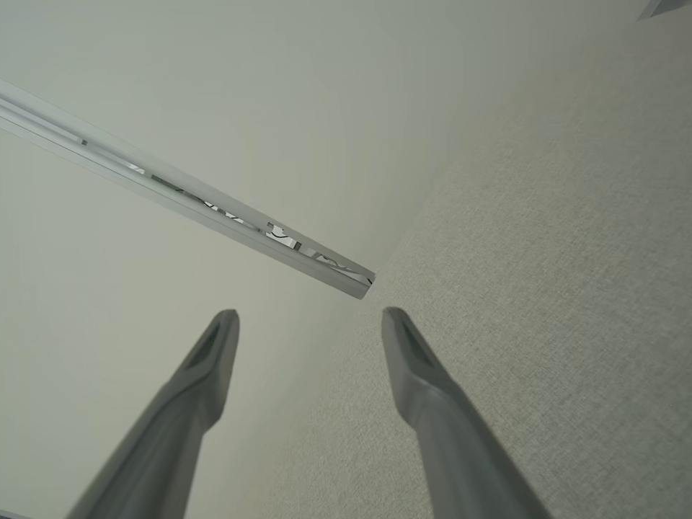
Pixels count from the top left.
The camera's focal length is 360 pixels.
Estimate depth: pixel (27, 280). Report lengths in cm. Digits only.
65.1

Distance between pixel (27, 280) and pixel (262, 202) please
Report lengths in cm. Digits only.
51.2

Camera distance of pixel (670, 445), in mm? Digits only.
141

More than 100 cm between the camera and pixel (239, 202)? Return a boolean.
false

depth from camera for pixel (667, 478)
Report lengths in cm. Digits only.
13.6

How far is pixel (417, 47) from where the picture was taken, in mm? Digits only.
654

